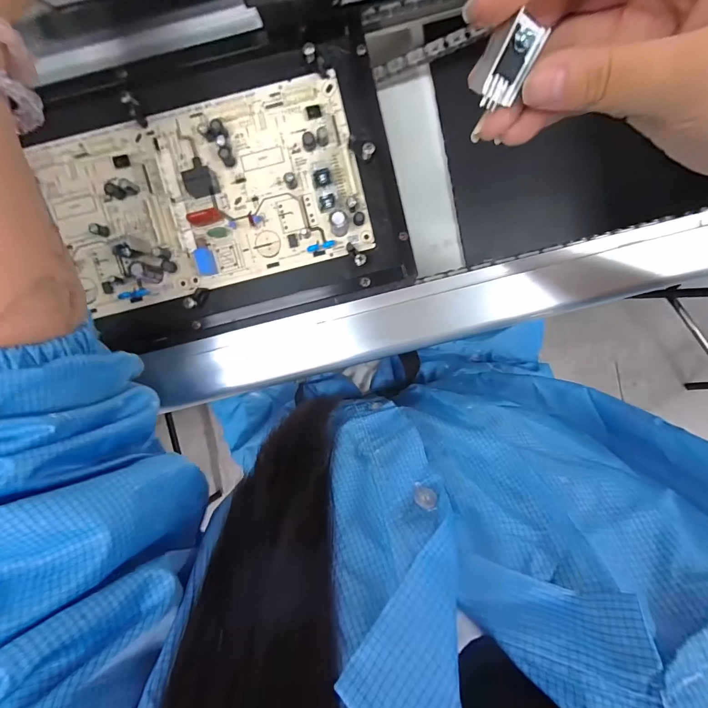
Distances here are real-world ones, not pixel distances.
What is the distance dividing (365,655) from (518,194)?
408 millimetres

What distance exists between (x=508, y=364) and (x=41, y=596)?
0.454 meters

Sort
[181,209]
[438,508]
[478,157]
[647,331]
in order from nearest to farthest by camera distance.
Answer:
[438,508]
[181,209]
[478,157]
[647,331]

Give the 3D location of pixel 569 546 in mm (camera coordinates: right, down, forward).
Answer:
(102, 91, 168)

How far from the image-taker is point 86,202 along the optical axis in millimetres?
269

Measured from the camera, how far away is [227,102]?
260 mm

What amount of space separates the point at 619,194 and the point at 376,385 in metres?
0.308

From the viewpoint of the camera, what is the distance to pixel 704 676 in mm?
123

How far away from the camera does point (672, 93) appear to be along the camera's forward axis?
0.119 m

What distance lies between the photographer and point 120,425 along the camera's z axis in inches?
7.64

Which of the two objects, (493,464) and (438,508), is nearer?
(438,508)

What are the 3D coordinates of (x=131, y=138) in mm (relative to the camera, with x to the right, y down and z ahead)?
(-164, -159, 261)

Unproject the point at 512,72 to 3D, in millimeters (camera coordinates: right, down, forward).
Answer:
(61, -108, 136)

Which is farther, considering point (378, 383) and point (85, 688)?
point (378, 383)

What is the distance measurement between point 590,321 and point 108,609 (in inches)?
48.19

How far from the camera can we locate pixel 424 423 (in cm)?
24.6

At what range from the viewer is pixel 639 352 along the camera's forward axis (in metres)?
1.035

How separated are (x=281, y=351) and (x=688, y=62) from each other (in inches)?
18.61

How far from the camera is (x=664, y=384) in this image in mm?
1067

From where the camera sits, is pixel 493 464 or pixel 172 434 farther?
pixel 172 434

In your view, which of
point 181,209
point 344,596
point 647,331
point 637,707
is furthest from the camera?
point 647,331

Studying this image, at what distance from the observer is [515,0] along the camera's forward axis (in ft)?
0.397

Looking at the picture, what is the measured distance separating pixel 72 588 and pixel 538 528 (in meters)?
0.207
